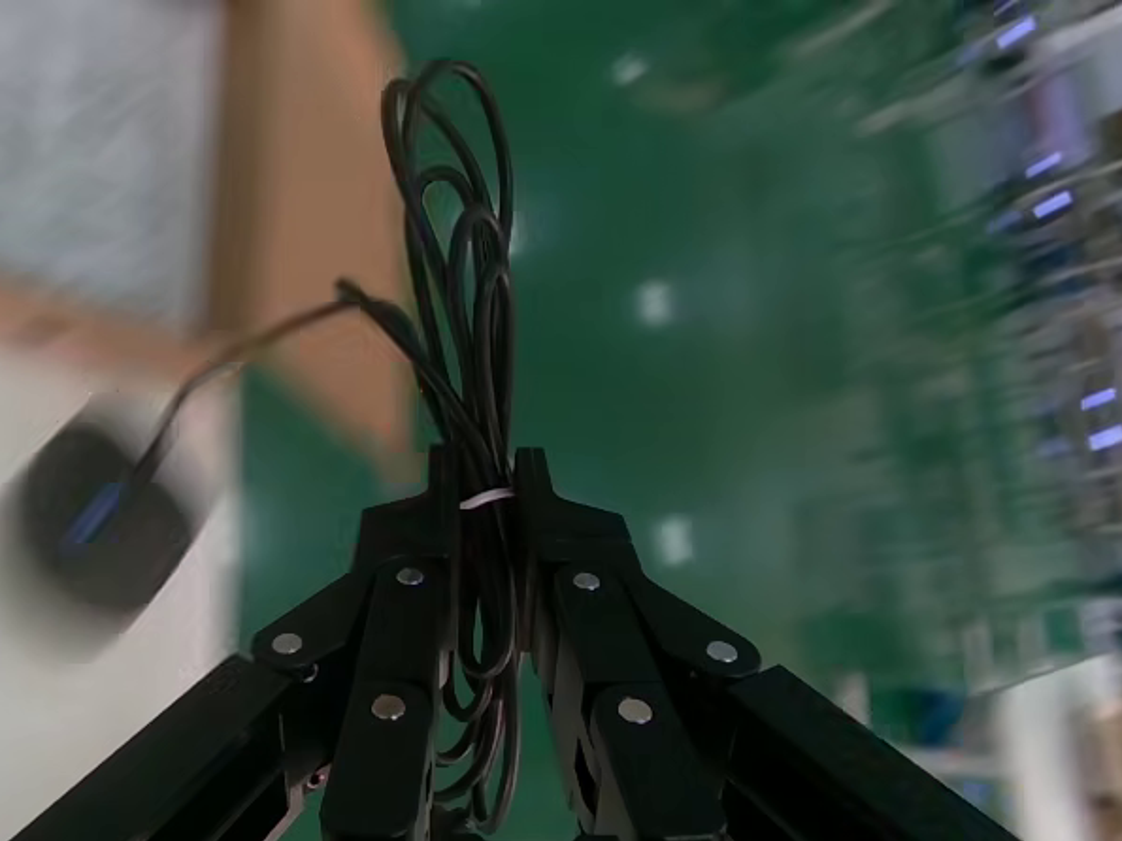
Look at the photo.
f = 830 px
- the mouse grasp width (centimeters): 8.1
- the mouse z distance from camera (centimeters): 37.5
